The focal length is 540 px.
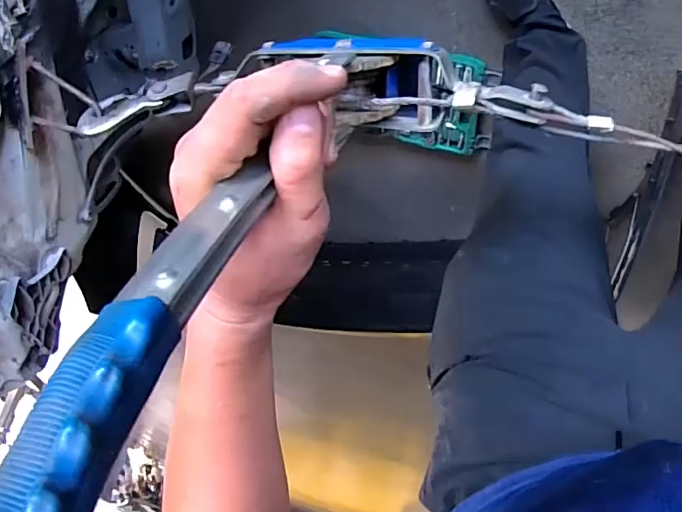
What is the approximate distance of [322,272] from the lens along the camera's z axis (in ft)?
5.489

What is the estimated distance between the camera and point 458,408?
0.491 meters

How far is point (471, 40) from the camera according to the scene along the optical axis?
40.18 inches

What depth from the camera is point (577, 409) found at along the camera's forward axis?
0.409 m

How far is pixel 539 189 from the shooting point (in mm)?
604

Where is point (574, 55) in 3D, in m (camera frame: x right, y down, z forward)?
(0.348, -0.326, 0.751)

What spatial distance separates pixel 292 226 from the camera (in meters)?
0.243

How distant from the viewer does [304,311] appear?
175.3cm

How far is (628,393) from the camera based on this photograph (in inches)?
15.57

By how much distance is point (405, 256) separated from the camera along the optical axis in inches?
60.89
